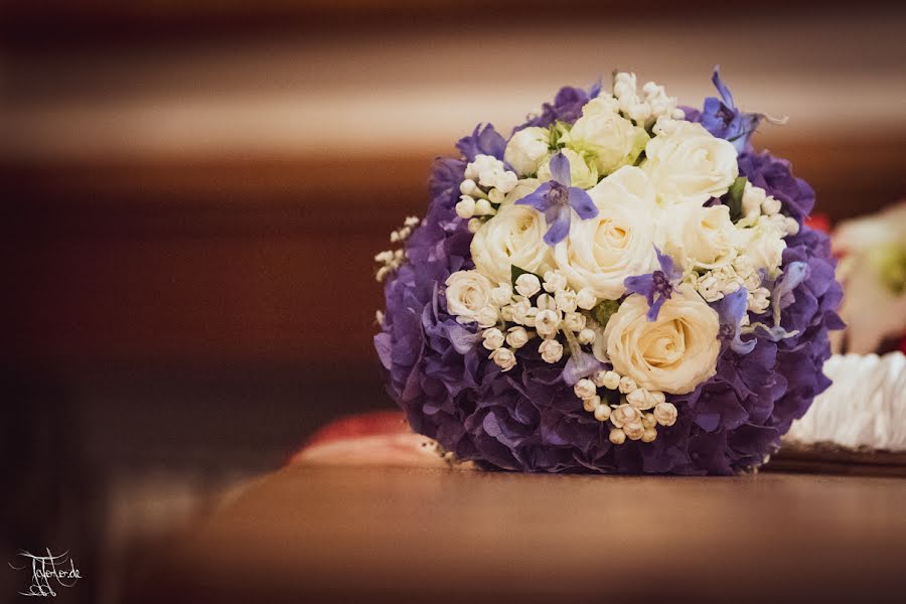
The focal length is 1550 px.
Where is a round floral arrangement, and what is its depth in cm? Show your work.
Location: (612, 292)
Edge pixels: (379, 320), (834, 264)
Size in the image = √((834 - 379)² + (320 - 264)²) = 458 px
Real size ≈ 23.0 cm
Distance from the camera = focal length × real size / size in the image = 1550 × 23.0 / 458 = 77.8 cm
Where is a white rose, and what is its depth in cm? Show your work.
Location: (612, 237)
Edge pixels: (580, 290), (643, 172)
Size in the image = √((643 - 580)² + (290 - 172)²) = 134 px
Real size ≈ 6.6 cm
Distance from the camera = focal length × real size / size in the image = 1550 × 6.6 / 134 = 76.3 cm
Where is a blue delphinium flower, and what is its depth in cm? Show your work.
Location: (560, 200)
Edge pixels: (558, 151), (561, 241)
Size in the image = √((561 - 558)² + (241 - 151)²) = 90 px
Real size ≈ 4.4 cm
Distance from the camera = focal length × real size / size in the image = 1550 × 4.4 / 90 = 75.8 cm
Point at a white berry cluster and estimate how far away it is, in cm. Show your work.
Location: (538, 317)
Edge pixels: (481, 332), (597, 301)
Size in the image = √((597 - 481)² + (332 - 301)²) = 120 px
Real size ≈ 5.9 cm
Distance from the camera = focal length × real size / size in the image = 1550 × 5.9 / 120 = 76.2 cm
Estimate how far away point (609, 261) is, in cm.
75.9
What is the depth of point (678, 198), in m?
0.777
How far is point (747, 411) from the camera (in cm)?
77.9
